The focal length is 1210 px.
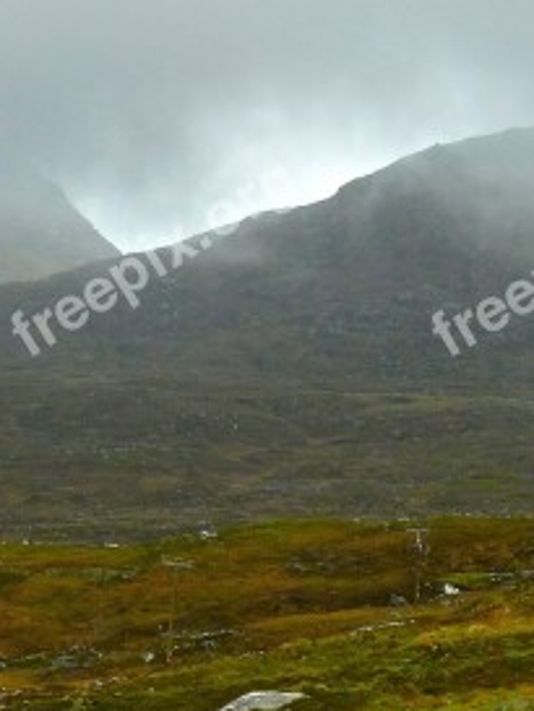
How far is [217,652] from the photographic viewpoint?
78.8 metres

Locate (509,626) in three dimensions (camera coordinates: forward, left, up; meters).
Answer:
(62.01, -12.27, -13.84)

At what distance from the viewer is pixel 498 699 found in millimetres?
40798

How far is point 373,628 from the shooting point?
72120 millimetres

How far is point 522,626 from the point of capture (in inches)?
2401

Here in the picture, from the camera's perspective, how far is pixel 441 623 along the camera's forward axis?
2830 inches

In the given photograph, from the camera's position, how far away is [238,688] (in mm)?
53930

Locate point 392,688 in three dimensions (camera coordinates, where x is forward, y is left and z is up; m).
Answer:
(48.37, -4.94, -13.31)

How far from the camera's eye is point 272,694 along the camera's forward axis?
160 feet

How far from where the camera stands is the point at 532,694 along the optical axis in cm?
4024

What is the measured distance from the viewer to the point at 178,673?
207 ft
